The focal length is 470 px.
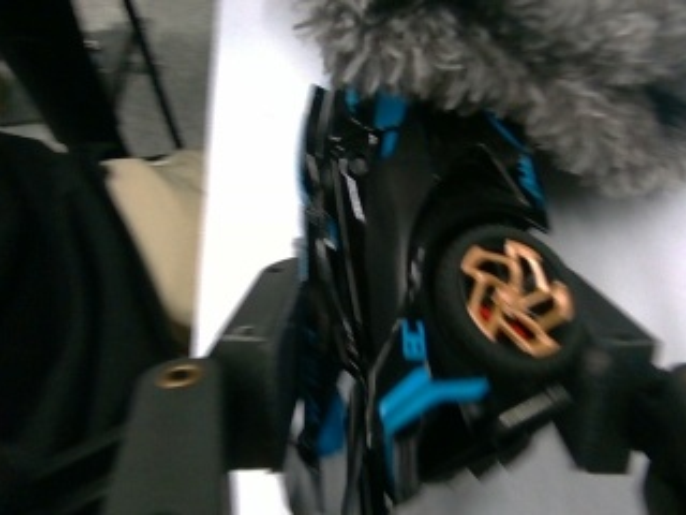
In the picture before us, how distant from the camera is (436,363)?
68mm

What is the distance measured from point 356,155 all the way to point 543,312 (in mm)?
45

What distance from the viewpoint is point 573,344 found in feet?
0.210

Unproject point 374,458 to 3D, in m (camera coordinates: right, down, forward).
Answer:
(0.005, 0.032, 0.074)

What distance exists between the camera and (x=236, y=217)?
0.495 ft

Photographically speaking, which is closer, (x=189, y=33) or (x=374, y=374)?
(x=374, y=374)

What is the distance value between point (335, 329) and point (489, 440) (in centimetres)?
3.2

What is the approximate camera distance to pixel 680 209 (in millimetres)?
133

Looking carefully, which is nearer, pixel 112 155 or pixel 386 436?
pixel 386 436

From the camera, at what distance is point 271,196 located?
153 millimetres

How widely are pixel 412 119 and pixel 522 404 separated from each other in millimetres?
55

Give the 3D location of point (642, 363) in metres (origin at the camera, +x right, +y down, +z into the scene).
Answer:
(0.040, 0.014, 0.060)

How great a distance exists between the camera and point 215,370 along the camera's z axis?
0.204 feet

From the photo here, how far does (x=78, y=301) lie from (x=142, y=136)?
0.993 metres

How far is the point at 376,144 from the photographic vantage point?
8.9 centimetres

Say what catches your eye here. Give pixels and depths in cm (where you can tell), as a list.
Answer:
- sock (558,74)
- car (429,234): 7.6 cm

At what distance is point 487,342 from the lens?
6.4 cm

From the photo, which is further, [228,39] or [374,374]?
[228,39]
